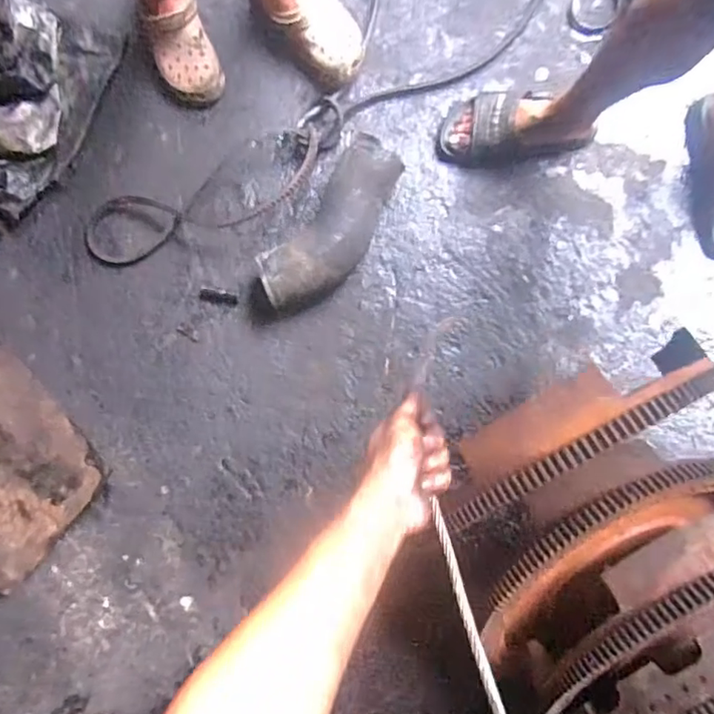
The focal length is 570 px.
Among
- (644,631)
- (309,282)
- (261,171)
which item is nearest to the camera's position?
(644,631)

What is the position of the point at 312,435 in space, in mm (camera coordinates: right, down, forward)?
(-94, 168, 1160)

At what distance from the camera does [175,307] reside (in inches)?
48.04

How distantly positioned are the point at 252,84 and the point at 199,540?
95.9cm

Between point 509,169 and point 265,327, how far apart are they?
57.5 centimetres

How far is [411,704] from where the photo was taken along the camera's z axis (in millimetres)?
1100

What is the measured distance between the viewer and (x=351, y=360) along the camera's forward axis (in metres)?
1.173

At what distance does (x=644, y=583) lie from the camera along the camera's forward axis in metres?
0.709

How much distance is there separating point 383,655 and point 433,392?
57.5 cm

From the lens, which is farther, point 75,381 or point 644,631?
point 75,381

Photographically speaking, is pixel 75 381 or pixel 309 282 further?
pixel 75 381

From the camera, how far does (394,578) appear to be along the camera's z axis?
1.197m

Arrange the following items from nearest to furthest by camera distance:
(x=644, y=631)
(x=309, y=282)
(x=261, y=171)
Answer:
(x=644, y=631), (x=309, y=282), (x=261, y=171)

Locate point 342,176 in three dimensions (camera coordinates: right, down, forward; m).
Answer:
(-0.031, -0.326, 1.112)

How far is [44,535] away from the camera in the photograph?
115.3cm

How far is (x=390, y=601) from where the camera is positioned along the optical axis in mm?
1183

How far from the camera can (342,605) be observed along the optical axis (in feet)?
1.296

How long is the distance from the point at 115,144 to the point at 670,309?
1.176 metres

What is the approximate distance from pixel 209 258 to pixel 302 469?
0.481m

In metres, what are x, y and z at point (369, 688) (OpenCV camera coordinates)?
(0.026, 0.705, 1.125)

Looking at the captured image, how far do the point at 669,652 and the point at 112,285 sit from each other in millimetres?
1221

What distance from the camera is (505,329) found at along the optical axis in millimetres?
1154

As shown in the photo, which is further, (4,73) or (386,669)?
(4,73)
